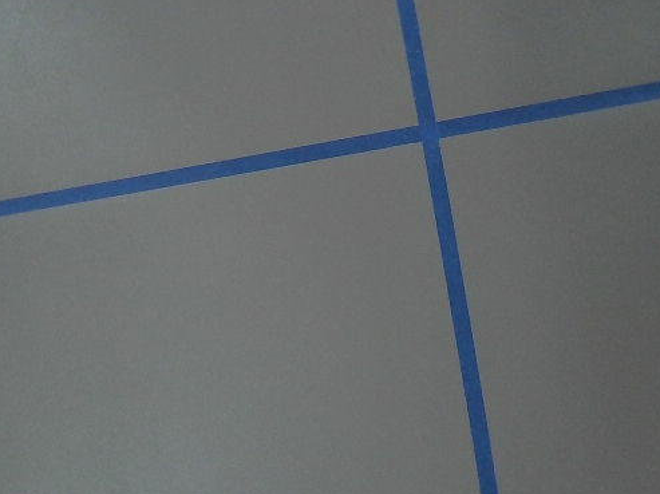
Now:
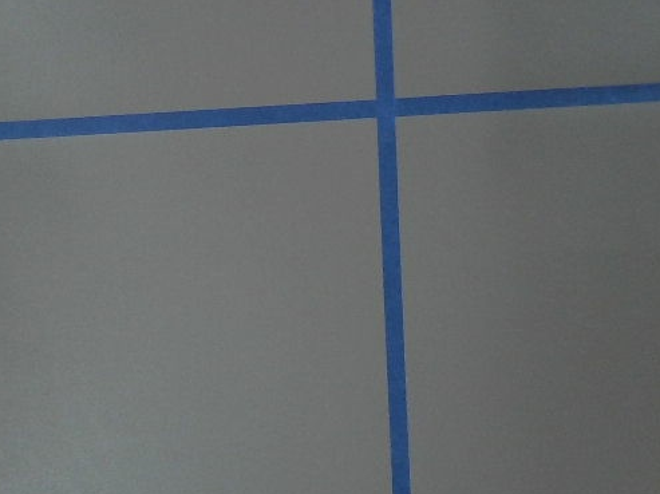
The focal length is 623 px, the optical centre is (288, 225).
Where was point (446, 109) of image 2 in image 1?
[485, 125]
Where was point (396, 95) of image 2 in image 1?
[437, 119]
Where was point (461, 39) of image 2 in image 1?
[490, 61]
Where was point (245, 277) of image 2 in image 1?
[318, 300]
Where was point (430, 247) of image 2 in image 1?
[486, 253]
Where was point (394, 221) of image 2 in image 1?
[449, 233]
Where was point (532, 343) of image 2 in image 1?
[593, 332]
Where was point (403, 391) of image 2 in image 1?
[477, 389]
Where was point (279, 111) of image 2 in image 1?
[332, 146]
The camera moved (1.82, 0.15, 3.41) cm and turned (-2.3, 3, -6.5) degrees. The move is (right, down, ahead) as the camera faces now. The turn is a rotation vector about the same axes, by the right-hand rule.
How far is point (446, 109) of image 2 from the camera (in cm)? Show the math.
In image 1: (485, 125)
Lens distortion: small
Corrected for the turn = (485, 125) rotated by (2.3, -3, 6.5) degrees = (462, 122)
Shift in x = 462 - 446 = 16 px
Pixels from centre = 462 - 288 = 174 px
Depth = (focal length * move right - pixels from centre * move ahead) / shift = (623 * 1.82 - 174 * 3.41) / 16 = (1133.86 - 593.34) / 16 = 540.52 / 16 = 33.8 cm
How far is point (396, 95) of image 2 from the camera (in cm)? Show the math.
In image 1: (437, 119)
Lens distortion: small
Corrected for the turn = (437, 119) rotated by (2.3, -3, 6.5) degrees = (416, 110)
Shift in x = 416 - 396 = 20 px
Pixels from centre = 416 - 288 = 128 px
Depth = (focal length * move right - pixels from centre * move ahead) / shift = (623 * 1.82 - 128 * 3.41) / 20 = (1133.86 - 436.48) / 20 = 697.38 / 20 = 34.9 cm
